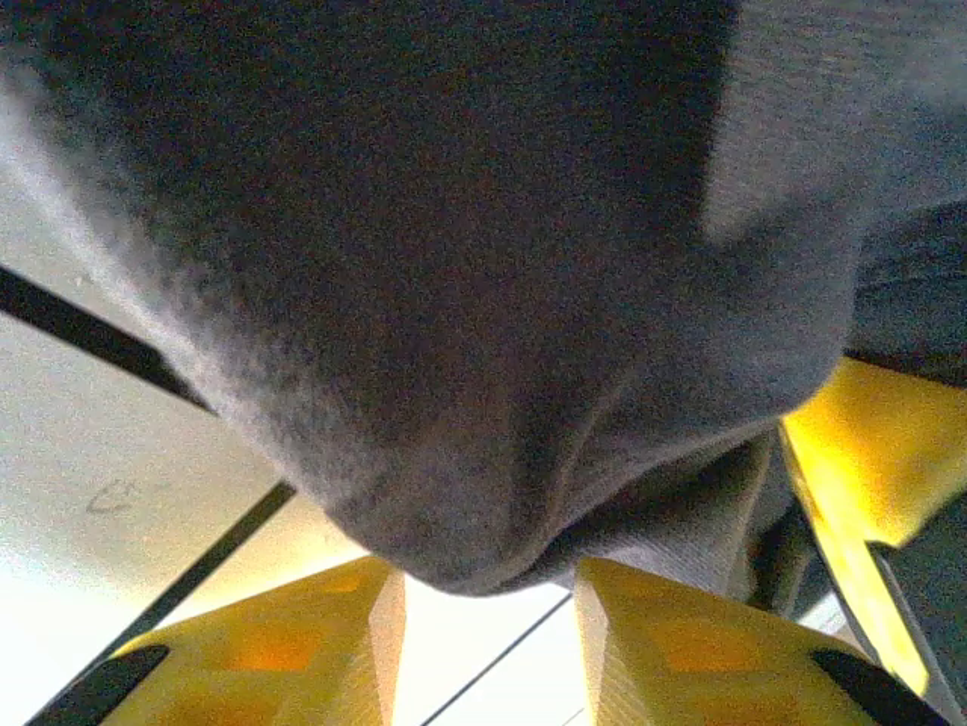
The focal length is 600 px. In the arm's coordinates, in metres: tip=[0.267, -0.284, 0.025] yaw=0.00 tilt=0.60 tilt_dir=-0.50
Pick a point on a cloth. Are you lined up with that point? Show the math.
Cloth: at (508, 265)
Spot straight below the gripper: (477, 566)
Offset right in the image ≈ 0.010 m
Offset up in the image ≈ 0.048 m
Image right, in the arm's axes = (cos(yaw), sin(yaw)) = (cos(0.00), sin(0.00)) = (1.000, 0.000)
Image up, in the arm's axes = (-sin(yaw), cos(yaw)) = (0.000, 1.000)
Move = offset right × image right + offset up × image up = 0.010 × (1.000, 0.000) + 0.048 × (0.000, 1.000) = (0.010, 0.048) m
Goal = tip + move = (0.267, -0.284) + (0.010, 0.048) = (0.277, -0.236) m
Length of the move = √(0.010² + 0.048²) = 0.049 m
Lined up (within 0.02 m)? 0.049 ≥ 0.02, so no
